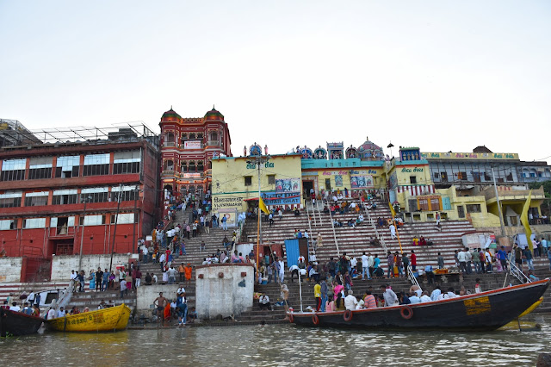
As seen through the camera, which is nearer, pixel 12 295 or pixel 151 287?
pixel 151 287

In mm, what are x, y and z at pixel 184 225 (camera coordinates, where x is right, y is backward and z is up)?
(-6606, -32125, -3037)

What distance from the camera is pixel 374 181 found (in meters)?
43.7

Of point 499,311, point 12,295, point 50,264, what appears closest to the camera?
point 499,311

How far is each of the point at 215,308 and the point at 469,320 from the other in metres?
10.6

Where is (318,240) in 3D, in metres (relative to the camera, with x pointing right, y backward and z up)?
(2.78, -28.81, -3.73)

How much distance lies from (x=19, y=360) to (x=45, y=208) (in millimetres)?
31123

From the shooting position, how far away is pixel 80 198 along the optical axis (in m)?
39.2

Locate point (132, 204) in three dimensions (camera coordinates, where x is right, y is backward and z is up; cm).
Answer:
(-1231, -3794, -181)

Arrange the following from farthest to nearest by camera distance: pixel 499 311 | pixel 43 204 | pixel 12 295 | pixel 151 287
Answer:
pixel 43 204 → pixel 12 295 → pixel 151 287 → pixel 499 311

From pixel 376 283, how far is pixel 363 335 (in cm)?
811

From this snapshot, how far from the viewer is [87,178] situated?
130 feet

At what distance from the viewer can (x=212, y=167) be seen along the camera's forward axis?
1649 inches

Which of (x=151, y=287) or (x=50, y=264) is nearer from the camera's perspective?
(x=151, y=287)

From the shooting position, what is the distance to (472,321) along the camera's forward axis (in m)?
12.9

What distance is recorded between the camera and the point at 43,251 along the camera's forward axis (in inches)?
1487

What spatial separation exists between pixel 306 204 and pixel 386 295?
72.0 ft

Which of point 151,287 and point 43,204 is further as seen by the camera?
point 43,204

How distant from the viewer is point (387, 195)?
133 feet

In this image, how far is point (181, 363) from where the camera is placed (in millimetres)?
9914

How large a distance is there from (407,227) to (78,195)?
2813cm

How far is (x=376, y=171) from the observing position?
43906 millimetres

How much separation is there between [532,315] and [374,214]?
1819cm
